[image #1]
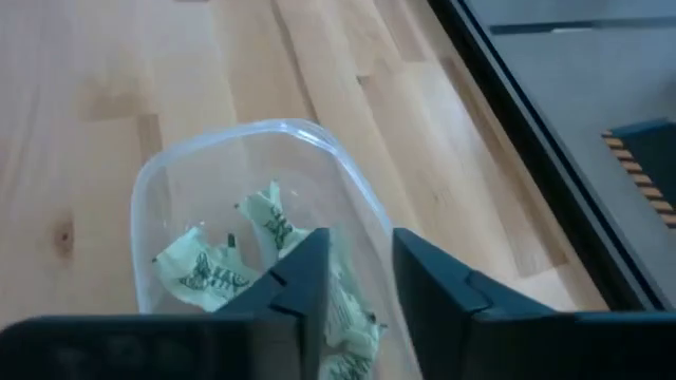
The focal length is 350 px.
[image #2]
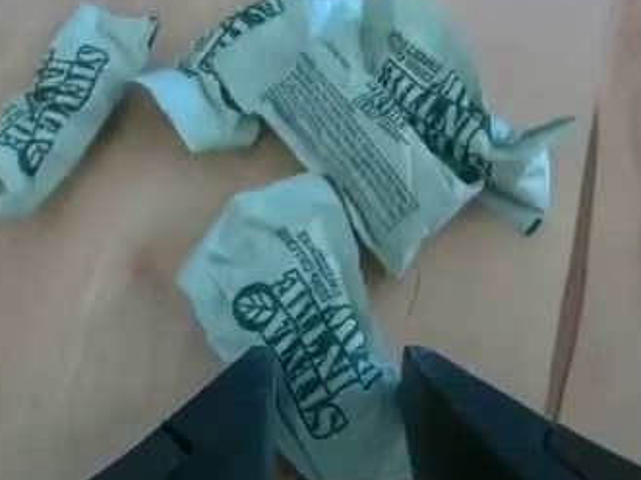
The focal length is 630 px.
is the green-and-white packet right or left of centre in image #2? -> right
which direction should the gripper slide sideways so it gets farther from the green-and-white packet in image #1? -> right
